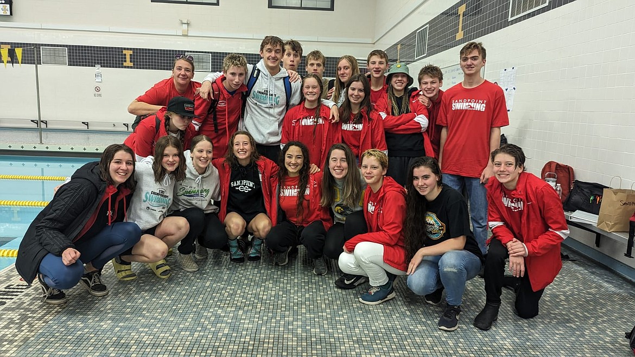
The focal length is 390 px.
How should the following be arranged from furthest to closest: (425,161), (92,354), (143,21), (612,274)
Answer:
1. (143,21)
2. (612,274)
3. (425,161)
4. (92,354)

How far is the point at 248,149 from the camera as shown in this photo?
9.74 ft

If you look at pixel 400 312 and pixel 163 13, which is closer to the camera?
pixel 400 312

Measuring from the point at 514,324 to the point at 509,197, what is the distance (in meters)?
0.74

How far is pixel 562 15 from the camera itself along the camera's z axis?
3562 mm

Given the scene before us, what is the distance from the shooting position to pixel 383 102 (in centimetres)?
320

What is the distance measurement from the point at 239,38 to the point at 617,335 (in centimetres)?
973

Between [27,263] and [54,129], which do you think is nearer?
[27,263]

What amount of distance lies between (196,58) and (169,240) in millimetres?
8232

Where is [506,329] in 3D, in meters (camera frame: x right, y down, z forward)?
(1.07, 0.86, 2.22)

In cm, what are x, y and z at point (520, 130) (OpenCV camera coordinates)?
(218, -52, 419)

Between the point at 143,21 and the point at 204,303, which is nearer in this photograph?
the point at 204,303

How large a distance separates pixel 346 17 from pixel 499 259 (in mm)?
9308

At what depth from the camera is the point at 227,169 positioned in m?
3.03

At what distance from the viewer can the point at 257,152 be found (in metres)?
3.15

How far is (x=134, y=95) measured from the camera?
32.0 feet

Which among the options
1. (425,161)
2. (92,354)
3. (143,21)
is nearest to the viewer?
(92,354)

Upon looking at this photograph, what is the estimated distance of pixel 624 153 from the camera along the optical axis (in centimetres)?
293

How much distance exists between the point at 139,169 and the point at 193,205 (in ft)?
1.70

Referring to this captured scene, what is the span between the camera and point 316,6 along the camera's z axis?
400 inches

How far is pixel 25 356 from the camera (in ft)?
5.92

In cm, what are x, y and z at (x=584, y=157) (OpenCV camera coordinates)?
(227, -18, 332)

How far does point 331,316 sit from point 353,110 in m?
1.58
